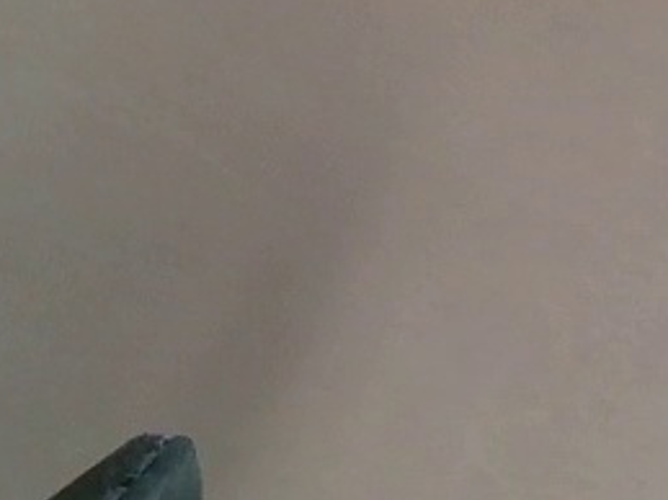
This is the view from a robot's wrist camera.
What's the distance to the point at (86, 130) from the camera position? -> roughly 21.4 cm
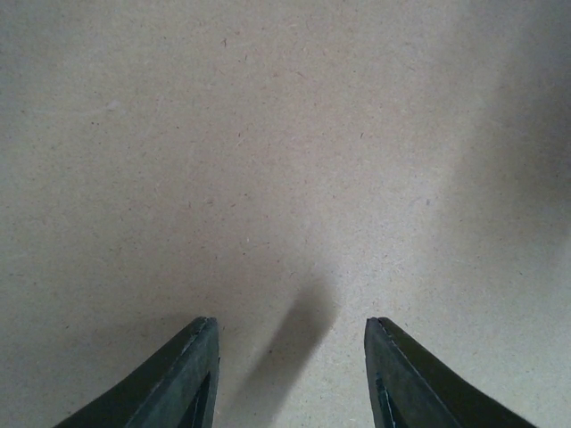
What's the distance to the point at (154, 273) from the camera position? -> roughly 10.3 cm
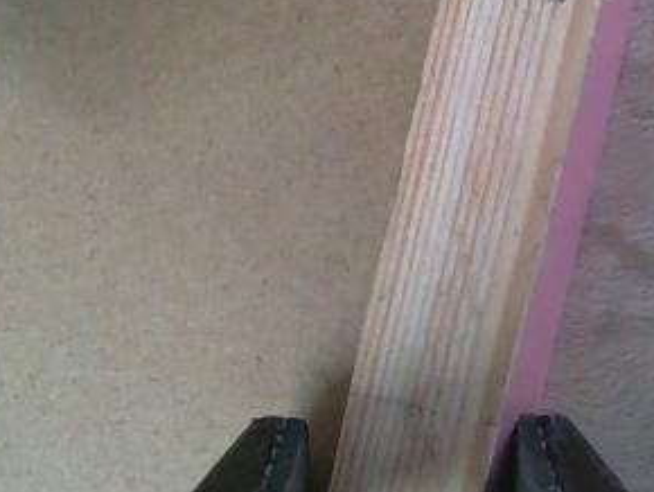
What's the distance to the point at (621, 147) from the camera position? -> roughly 9.5 cm
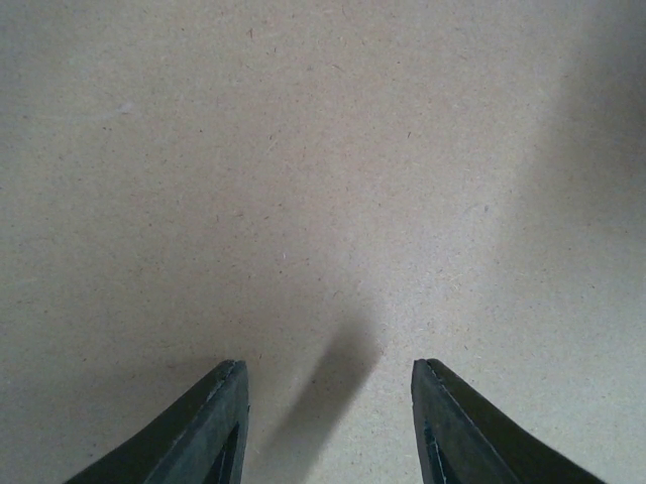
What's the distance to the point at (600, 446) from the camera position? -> roughly 14.6 cm
